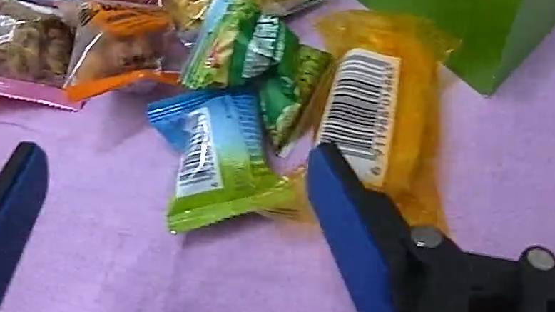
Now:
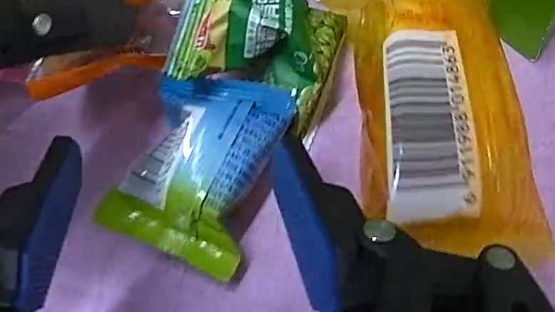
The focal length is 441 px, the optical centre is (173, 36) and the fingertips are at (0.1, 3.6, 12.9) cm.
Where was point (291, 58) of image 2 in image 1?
[279, 81]
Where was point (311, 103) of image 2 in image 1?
[292, 119]
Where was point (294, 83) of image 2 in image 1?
[280, 102]
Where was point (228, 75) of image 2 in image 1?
[229, 90]
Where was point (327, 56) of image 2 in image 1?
[309, 83]
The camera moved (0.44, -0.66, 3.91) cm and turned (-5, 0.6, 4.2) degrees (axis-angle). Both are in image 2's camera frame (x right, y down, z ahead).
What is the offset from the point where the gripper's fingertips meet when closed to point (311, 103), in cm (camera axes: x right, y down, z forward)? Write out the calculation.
Same point in image 1: (292, 119)
Lens distortion: small
Corrected for the turn = (292, 119) rotated by (5, -0.6, -4.2) degrees = (290, 71)
Shift in y = 71 − 103 = -32 px
Pixels from centre = 71 − 36 = 35 px
Depth = (focal length × move down − pixels from centre × move ahead) ÷ shift = (441 × (-0.66) − 35 × 3.91) ÷ (-32) = (-291.06 − 136.85) ÷ (-32) = -427.91 ÷ (-32) = 13.4 cm
Right of the camera ≈ 4.4 cm
Down from the camera ≈ 2.1 cm
Offset = (right, down, depth) − fingertips = (4.4, 2.1, 13.4) − (0.1, 3.6, 12.9) = (4.3, -1.5, 0.5) cm
Between the fingers? maybe
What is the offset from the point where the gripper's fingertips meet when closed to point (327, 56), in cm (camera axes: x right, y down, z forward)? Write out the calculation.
Same point in image 1: (309, 83)
Lens distortion: small
Corrected for the turn = (309, 83) rotated by (5, -0.6, -4.2) degrees = (305, 34)
Shift in x = 305 − 327 = -22 px
Pixels from centre = 305 − 173 = 132 px
Depth = (focal length × move right − pixels from centre × move ahead) ÷ shift = (441 × 0.44 − 132 × 3.91) ÷ (-22) = (194.04 − 516.12) ÷ (-22) = -322.08 ÷ (-22) = 14.6 cm
Right of the camera ≈ 5.3 cm
Down from the camera ≈ 0.7 cm
Offset = (right, down, depth) − fingertips = (5.3, 0.7, 14.6) − (0.1, 3.6, 12.9) = (5.2, -2.9, 1.7) cm
Between the fingers? no
